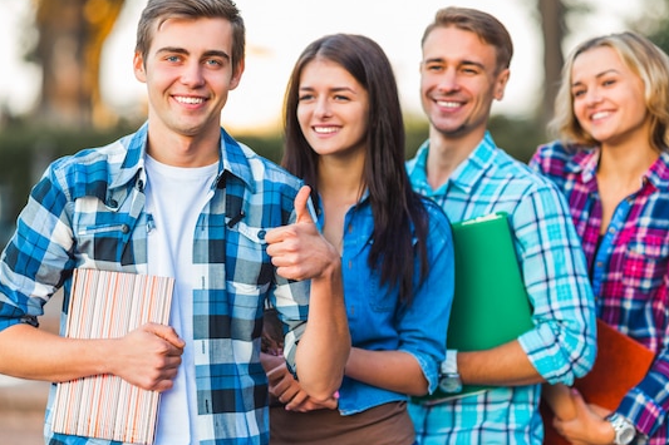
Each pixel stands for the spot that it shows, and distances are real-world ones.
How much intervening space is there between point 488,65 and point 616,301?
2.26 ft

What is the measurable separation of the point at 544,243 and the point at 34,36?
1780 cm

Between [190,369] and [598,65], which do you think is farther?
[598,65]

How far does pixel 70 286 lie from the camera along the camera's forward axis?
188 cm

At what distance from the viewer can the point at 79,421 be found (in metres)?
1.81

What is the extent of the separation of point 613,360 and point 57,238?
1449mm

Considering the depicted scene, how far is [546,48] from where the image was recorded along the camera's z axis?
11.6m

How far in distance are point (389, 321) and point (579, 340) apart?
17.9 inches

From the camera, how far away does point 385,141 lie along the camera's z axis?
2429 millimetres

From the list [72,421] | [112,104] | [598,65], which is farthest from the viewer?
[112,104]

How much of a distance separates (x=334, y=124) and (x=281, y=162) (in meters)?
0.21

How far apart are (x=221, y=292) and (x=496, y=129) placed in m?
14.7

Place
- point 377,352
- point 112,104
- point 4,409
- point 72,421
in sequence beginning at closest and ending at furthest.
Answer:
point 72,421 → point 377,352 → point 4,409 → point 112,104

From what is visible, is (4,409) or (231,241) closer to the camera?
(231,241)

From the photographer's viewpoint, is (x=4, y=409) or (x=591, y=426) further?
(x=4, y=409)

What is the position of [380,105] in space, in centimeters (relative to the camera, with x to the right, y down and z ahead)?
(11, -27, 240)

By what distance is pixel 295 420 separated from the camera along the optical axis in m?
2.25

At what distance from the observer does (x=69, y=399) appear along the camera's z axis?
71.6 inches

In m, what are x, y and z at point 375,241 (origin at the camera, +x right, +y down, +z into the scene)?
(0.09, 0.04, 2.33)

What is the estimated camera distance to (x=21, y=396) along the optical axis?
613cm

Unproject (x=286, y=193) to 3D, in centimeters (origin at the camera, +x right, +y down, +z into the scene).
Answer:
(-9, -6, 201)

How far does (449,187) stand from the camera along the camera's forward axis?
265 centimetres

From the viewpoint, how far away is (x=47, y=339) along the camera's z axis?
1.79 meters
